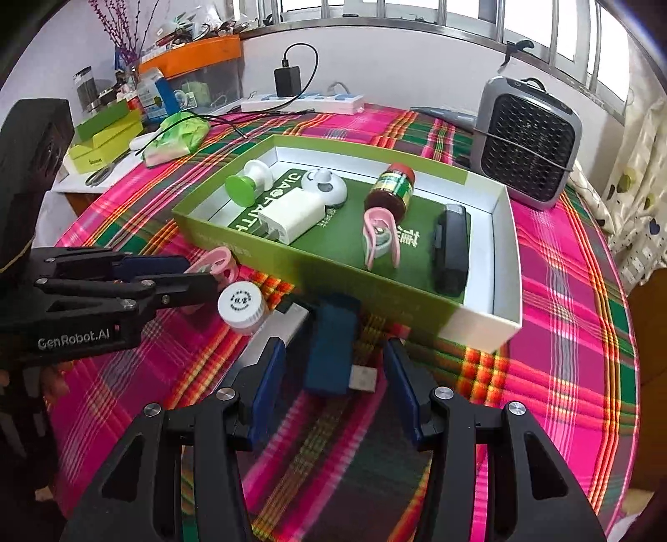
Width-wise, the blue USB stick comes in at 22 millimeters.
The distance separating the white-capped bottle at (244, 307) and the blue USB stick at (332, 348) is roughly 52 millimeters.
